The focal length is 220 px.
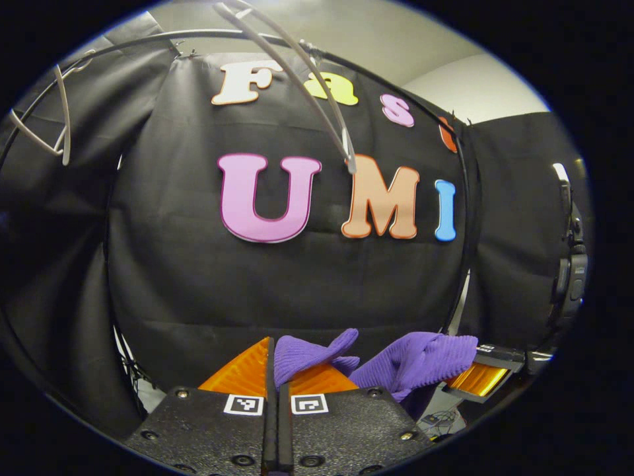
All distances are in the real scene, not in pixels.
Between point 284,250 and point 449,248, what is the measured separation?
24.40 inches

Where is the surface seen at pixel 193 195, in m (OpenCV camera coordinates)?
(-0.325, -0.134, 0.486)

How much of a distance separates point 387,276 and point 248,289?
0.441 meters

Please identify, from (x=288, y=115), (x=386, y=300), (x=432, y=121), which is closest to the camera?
(x=288, y=115)

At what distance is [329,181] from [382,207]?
187 millimetres

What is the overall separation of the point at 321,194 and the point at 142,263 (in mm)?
542

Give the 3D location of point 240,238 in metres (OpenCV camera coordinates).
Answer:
(-0.199, 0.003, 0.526)

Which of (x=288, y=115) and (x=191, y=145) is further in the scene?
(x=288, y=115)

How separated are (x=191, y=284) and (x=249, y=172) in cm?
38.2

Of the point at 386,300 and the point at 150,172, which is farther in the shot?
the point at 386,300

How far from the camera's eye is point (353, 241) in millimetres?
617

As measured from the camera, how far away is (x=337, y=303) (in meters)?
0.611

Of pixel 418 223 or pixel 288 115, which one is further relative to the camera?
pixel 418 223

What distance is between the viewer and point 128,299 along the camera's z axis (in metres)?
0.385

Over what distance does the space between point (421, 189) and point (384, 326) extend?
1.857 feet

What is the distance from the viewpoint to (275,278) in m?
0.551

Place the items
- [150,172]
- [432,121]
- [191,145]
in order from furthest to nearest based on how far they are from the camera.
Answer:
[432,121] → [191,145] → [150,172]

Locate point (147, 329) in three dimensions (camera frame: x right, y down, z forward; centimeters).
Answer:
(-47.1, 30.6, 40.6)

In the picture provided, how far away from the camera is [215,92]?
0.525 m

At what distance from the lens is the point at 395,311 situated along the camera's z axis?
665 millimetres

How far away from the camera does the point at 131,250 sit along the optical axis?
39.7 cm

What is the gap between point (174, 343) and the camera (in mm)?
437

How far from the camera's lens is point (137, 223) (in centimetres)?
40.5
